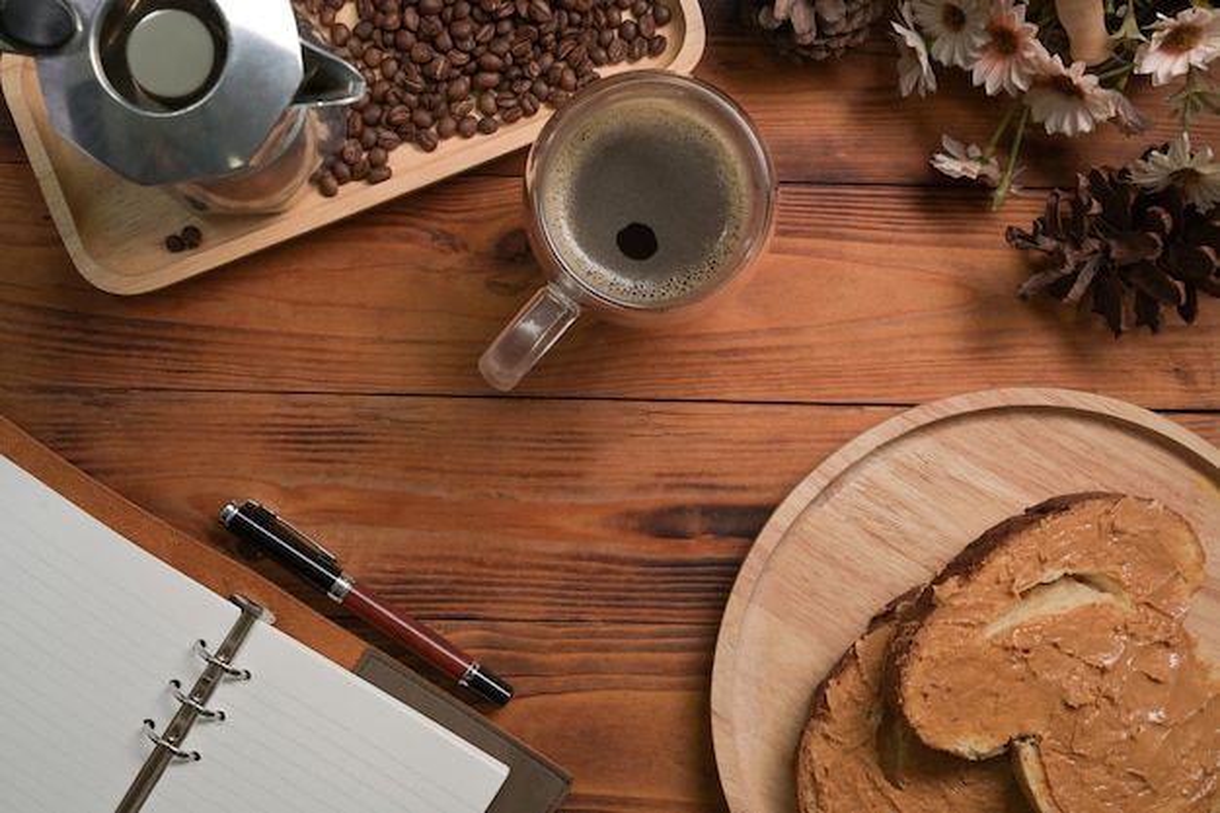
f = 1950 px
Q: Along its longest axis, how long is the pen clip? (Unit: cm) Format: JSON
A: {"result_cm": 4.3}
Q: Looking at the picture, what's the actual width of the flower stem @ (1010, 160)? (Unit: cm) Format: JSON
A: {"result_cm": 0.3}
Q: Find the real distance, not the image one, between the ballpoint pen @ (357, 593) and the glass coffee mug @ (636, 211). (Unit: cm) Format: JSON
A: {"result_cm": 18.5}
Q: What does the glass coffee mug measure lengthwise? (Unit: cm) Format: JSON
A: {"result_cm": 14.1}
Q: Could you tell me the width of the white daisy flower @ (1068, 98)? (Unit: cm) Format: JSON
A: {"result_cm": 3.5}
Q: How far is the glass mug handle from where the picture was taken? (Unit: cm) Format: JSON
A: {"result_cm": 72.4}
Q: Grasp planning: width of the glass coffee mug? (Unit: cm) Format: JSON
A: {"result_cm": 9.4}
